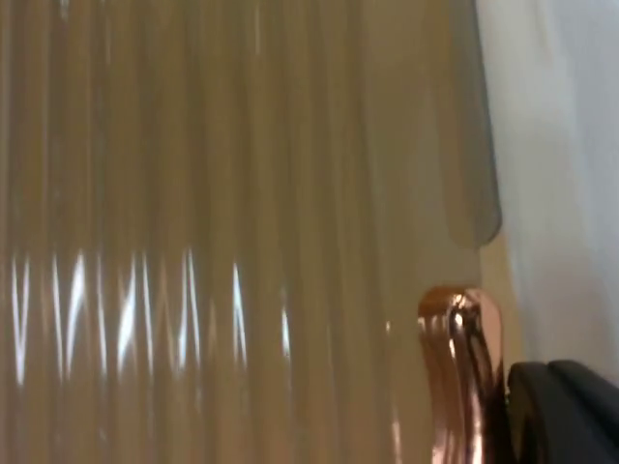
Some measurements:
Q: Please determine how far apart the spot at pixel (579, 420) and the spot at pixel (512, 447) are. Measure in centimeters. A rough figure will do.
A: 3 centimeters.
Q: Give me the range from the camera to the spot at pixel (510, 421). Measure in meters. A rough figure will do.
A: 0.12 meters.
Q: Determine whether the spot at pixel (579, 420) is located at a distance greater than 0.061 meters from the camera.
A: Yes.
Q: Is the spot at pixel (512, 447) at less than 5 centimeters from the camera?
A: No.
